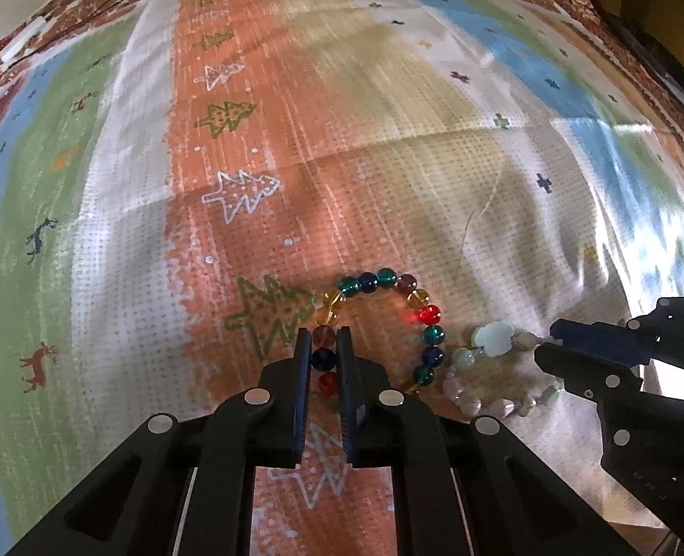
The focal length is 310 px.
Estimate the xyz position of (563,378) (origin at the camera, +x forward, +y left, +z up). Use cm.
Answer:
(11.3, -10.3, -4.7)

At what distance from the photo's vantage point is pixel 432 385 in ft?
0.422

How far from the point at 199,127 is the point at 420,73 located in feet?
0.570

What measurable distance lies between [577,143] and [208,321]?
306mm

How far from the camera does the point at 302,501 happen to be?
4.10 inches

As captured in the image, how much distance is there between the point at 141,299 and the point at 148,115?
0.484 feet

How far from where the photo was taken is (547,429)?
12.1 centimetres

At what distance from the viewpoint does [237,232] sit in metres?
0.146

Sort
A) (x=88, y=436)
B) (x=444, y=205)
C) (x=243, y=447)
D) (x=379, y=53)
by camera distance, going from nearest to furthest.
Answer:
(x=243, y=447) < (x=88, y=436) < (x=444, y=205) < (x=379, y=53)

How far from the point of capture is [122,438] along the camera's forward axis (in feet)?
0.331

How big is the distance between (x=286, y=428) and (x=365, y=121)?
17.6 cm

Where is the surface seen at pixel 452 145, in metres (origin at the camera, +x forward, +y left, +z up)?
(0.177, -0.071, 0.083)

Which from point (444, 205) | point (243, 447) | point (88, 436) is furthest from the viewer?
point (444, 205)

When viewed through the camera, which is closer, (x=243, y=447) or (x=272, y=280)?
(x=243, y=447)

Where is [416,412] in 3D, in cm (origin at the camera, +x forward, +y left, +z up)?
(7.4, -2.0, -3.5)

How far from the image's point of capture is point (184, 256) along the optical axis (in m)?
0.138

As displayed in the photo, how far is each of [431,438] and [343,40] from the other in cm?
29.3

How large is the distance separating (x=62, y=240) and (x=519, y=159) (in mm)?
303

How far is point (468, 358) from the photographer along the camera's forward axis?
0.129m

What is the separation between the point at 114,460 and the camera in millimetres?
48

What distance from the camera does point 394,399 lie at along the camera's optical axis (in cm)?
7.9

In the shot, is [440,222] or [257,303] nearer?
[257,303]

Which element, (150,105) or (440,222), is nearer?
(440,222)
